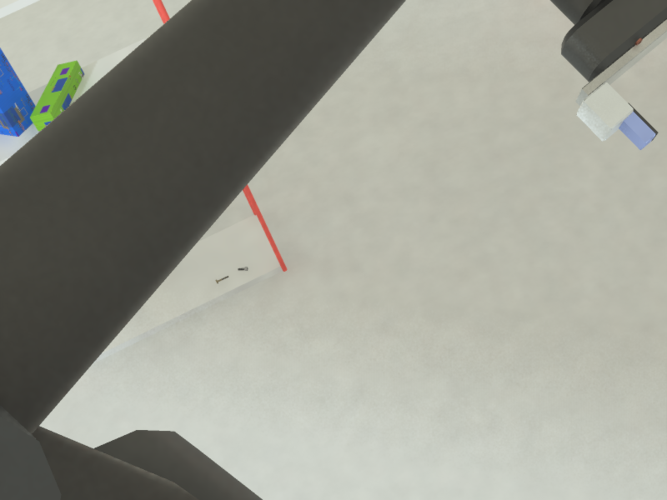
Say which is more distant from the camera: the point at (608,76) or the point at (298,5). Use a full sentence.
Answer:
Seen from the camera, of the point at (608,76) and the point at (298,5) the further one is the point at (608,76).
What's the depth of the point at (591,337) in this frame in meters? Use a full sentence.
Answer:
The point at (591,337) lies at roughly 1.9 meters from the camera.
How far back from the lens is the point at (595,262) in meters? Use a full sentence.
Answer:
Measured from the camera, the point at (595,262) is 2.1 meters away.
depth of the point at (190,266)
Give it in meters. Use a full sentence.
Answer:
From the lens, the point at (190,266) is about 2.4 meters away.
How long would a straight line from the point at (202,178) to the point at (190,266) be in meters? Use a full sentence.
Answer:
Measured in 3D, the distance from the point at (202,178) to the point at (190,266) is 2.1 meters.
